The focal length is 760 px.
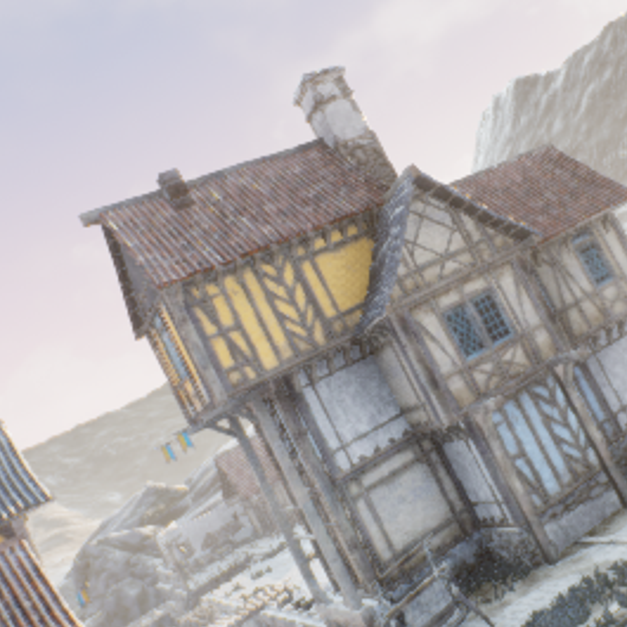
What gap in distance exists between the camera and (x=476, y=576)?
63.6ft

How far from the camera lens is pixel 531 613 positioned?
1551 centimetres

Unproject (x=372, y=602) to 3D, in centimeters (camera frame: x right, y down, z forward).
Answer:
(156, 701, 1891)

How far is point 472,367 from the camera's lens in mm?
18408

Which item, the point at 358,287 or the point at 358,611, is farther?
the point at 358,287

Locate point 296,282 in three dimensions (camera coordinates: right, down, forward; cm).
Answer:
(-32, -82, 1967)

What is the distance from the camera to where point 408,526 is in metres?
19.4

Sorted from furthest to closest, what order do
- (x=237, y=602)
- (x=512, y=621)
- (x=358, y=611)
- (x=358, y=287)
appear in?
(x=237, y=602) → (x=358, y=287) → (x=358, y=611) → (x=512, y=621)

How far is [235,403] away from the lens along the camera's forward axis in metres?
19.2

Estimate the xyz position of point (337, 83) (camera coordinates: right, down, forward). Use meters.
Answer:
(0.81, -7.09, 23.08)

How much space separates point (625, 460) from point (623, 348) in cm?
328

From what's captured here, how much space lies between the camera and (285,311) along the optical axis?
63.5 feet

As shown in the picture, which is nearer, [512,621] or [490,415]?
[512,621]

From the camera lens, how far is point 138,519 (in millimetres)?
66079

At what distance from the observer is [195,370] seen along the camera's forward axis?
19058mm

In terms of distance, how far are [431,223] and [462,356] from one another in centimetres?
350

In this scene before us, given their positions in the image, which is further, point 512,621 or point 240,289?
point 240,289

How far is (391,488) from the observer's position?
19.6 meters

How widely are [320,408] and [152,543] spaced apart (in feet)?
147

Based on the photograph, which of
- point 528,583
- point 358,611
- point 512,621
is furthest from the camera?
point 358,611

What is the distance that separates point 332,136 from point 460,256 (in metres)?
6.21

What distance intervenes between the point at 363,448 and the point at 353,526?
1.91m

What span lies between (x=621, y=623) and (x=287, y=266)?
11306 mm
